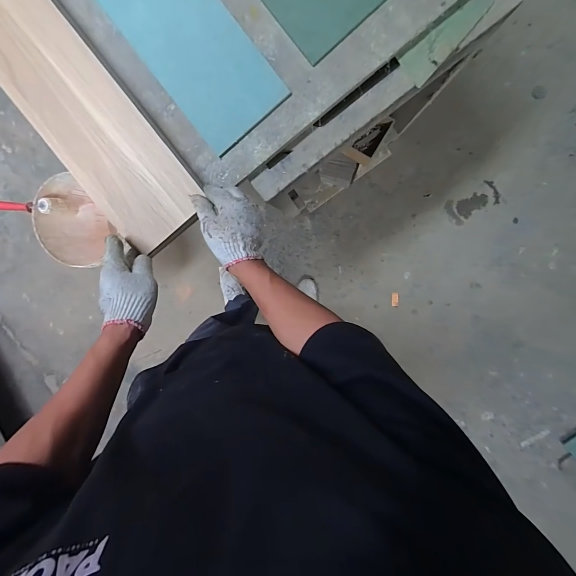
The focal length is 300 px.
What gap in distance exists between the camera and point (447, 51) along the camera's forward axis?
1.455 feet

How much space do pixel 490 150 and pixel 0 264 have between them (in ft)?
6.851

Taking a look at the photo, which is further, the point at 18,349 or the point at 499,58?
the point at 18,349

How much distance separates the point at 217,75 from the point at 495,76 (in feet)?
3.566

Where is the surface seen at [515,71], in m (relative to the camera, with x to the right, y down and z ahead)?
(0.755, -0.721, 0.977)

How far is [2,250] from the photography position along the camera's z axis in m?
1.357

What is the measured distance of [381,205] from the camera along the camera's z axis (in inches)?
46.40

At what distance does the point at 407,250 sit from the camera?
47.53 inches

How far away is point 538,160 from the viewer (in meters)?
1.117

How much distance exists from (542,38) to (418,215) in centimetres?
63.1

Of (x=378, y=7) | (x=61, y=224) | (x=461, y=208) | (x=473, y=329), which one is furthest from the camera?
(x=473, y=329)

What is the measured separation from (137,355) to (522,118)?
175.0 cm

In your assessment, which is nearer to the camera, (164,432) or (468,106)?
(164,432)

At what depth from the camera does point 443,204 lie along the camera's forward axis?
117.7 cm

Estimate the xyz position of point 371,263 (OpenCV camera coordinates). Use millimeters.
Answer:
(340, -103, 1239)

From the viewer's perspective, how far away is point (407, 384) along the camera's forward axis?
33.3 centimetres

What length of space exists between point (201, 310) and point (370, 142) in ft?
3.152

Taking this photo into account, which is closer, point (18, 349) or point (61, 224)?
point (61, 224)

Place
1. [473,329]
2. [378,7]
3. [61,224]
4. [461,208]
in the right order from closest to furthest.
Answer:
1. [378,7]
2. [61,224]
3. [461,208]
4. [473,329]

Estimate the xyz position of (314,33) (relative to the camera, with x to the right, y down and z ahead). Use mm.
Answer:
(42, -396, 450)

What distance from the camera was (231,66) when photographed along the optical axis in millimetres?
472

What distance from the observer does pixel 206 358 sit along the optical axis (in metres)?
0.439

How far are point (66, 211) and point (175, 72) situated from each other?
0.782 metres
